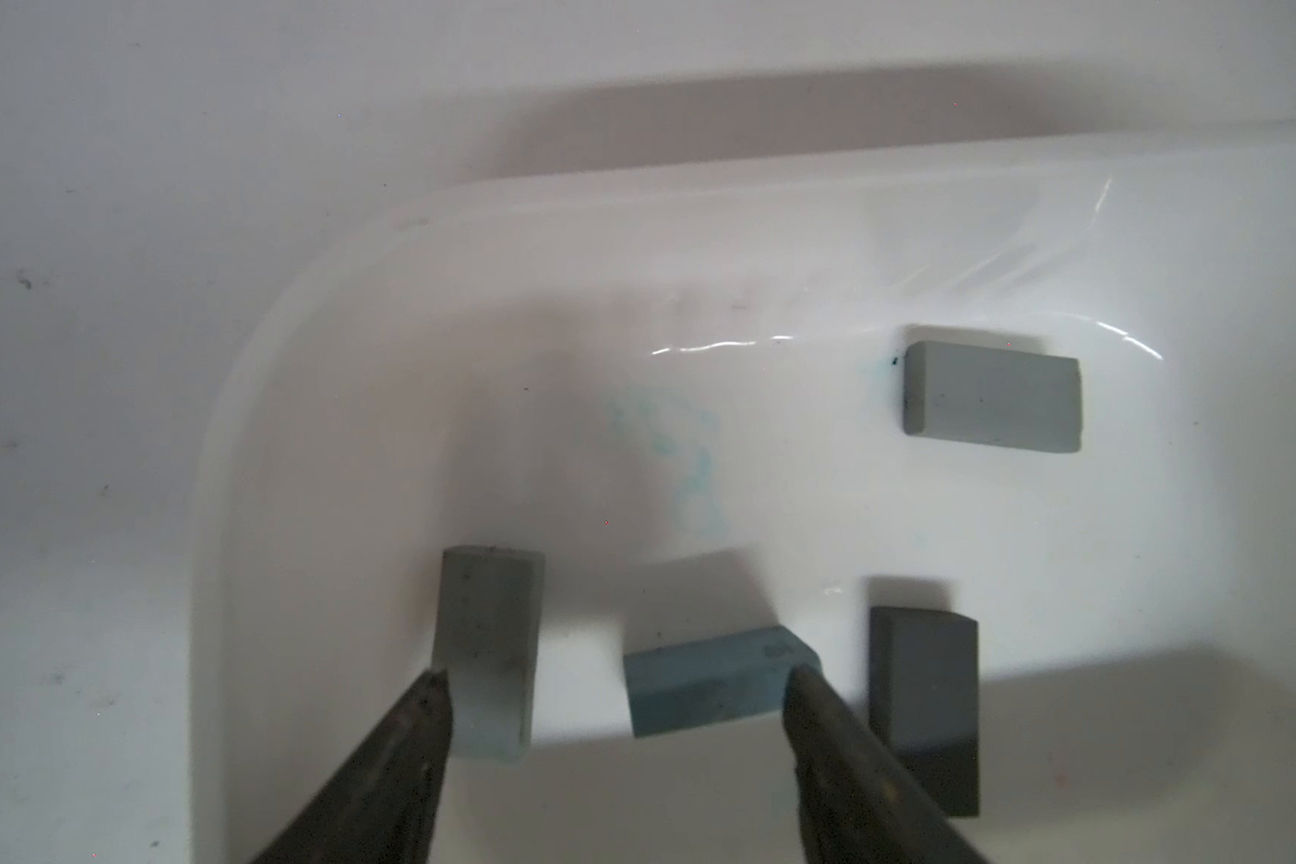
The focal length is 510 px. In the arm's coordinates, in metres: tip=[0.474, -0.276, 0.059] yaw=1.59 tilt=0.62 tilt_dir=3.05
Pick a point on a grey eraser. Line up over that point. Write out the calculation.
Grey eraser: pixel (489, 649)
Spot straight below the gripper: (601, 632)
Error right in the picture ≈ -0.027 m
Error up in the picture ≈ 0.001 m
Picture right, in the arm's axes = (cos(yaw), sin(yaw)) = (cos(1.59), sin(1.59)) = (-0.019, 1.000)
Picture up, in the arm's axes = (-sin(yaw), cos(yaw)) = (-1.000, -0.019)
Move = error right · picture right + error up · picture up = -0.027 · (-0.019, 1.000) + 0.001 · (-1.000, -0.019) = (0.000, -0.027) m
Target = tip + move = (0.474, -0.276) + (0.000, -0.027) = (0.474, -0.303) m
Distance to move = √(0.000² + (-0.027)²) = 0.027 m
Lined up already (within 0.02 m)? 0.027 ≥ 0.02, so no
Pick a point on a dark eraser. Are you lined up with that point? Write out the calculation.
Dark eraser: pixel (922, 705)
Spot straight below the gripper: (601, 632)
Error right in the picture ≈ 0.079 m
Error up in the picture ≈ -0.016 m
Picture right, in the arm's axes = (cos(yaw), sin(yaw)) = (cos(1.59), sin(1.59)) = (-0.019, 1.000)
Picture up, in the arm's axes = (-sin(yaw), cos(yaw)) = (-1.000, -0.019)
Move = error right · picture right + error up · picture up = 0.079 · (-0.019, 1.000) + (-0.016) · (-1.000, -0.019) = (0.014, 0.079) m
Target = tip + move = (0.474, -0.276) + (0.014, 0.079) = (0.488, -0.197) m
Distance to move = √(0.014² + 0.079²) = 0.080 m
Lined up (within 0.02 m)? 0.080 ≥ 0.02, so no
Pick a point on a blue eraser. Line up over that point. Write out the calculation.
Blue eraser: pixel (713, 686)
Spot straight below the gripper: (601, 632)
Error right in the picture ≈ 0.025 m
Error up in the picture ≈ -0.007 m
Picture right, in the arm's axes = (cos(yaw), sin(yaw)) = (cos(1.59), sin(1.59)) = (-0.019, 1.000)
Picture up, in the arm's axes = (-sin(yaw), cos(yaw)) = (-1.000, -0.019)
Move = error right · picture right + error up · picture up = 0.025 · (-0.019, 1.000) + (-0.007) · (-1.000, -0.019) = (0.007, 0.025) m
Target = tip + move = (0.474, -0.276) + (0.007, 0.025) = (0.481, -0.251) m
Distance to move = √(0.007² + 0.025²) = 0.026 m
Lined up already (within 0.02 m)? 0.026 ≥ 0.02, so no
